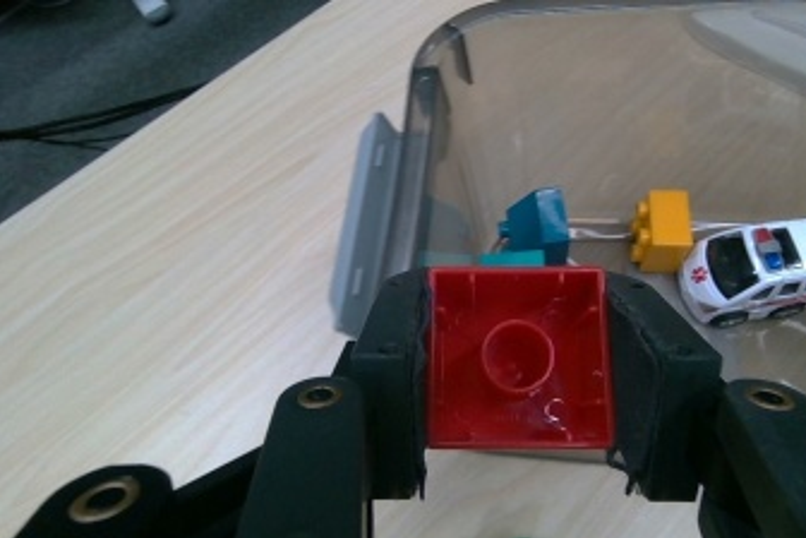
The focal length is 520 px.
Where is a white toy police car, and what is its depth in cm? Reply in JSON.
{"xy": [761, 267], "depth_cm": 23.4}
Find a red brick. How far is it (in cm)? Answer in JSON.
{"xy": [519, 359], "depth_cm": 9.4}
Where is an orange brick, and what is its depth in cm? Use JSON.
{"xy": [660, 229], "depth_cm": 25.5}
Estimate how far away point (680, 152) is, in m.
0.311
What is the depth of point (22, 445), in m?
0.279
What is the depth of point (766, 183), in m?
0.300
